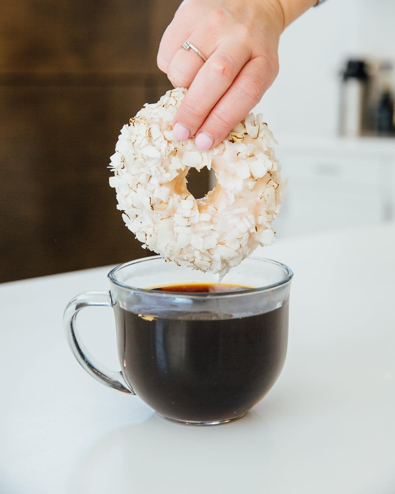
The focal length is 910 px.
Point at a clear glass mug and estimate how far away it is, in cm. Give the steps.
Position in the image: (191, 337)
Edge pixels: (67, 335), (286, 339)
Size in the image = sqrt((286 - 67)^2 + (339 - 335)^2) = 219 px
True size ≈ 12.1 cm
Depth = focal length * true size / size in the image = 910 * 12.1 / 219 = 50.3 cm
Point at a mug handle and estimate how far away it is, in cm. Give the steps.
Position in the image: (81, 348)
Edge pixels: (77, 295), (110, 387)
Size in the image = sqrt((110 - 77)^2 + (387 - 295)^2) = 98 px
True size ≈ 5.7 cm
Depth = focal length * true size / size in the image = 910 * 5.7 / 98 = 52.9 cm
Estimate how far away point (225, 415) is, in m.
0.510
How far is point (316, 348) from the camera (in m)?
0.619
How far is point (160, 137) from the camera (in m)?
0.518
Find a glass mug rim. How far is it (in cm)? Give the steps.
Position in the image: (200, 295)
Edge pixels: (108, 279), (289, 280)
Size in the image = sqrt((289 - 108)^2 + (280 - 279)^2) = 181 px
True size ≈ 9.8 cm
Depth = focal length * true size / size in the image = 910 * 9.8 / 181 = 49.3 cm
